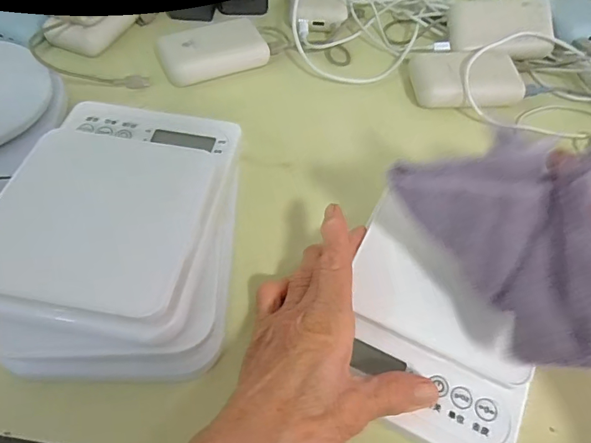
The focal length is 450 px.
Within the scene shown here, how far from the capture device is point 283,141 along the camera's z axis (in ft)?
1.33

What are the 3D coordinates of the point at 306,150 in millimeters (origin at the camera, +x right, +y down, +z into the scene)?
(10, -64, 403)

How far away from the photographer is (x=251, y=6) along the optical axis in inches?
20.00

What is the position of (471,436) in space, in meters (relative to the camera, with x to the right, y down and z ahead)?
(0.102, 0.124, 0.257)

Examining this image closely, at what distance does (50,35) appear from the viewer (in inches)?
17.76

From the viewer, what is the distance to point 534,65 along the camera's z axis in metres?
0.48

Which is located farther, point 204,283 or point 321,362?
point 204,283

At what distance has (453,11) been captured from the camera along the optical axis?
18.55 inches

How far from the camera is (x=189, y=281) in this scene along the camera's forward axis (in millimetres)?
271

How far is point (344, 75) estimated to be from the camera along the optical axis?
0.46 metres

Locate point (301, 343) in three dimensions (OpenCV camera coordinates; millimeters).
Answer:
(3, 66, 240)

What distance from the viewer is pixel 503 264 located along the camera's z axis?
0.801 ft

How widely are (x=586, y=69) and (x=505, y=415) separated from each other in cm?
39.0

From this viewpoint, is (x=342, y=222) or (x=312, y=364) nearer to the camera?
(x=312, y=364)

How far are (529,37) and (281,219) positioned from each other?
327 millimetres

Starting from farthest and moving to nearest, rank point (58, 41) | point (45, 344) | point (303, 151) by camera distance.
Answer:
point (58, 41) > point (303, 151) > point (45, 344)

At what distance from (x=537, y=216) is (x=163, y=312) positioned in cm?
20.7

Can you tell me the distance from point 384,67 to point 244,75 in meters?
0.15

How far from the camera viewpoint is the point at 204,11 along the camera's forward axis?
1.653 ft

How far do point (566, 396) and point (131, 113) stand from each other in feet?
1.22

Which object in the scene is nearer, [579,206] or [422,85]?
[579,206]

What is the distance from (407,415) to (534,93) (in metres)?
0.35

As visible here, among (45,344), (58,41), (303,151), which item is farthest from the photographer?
(58,41)
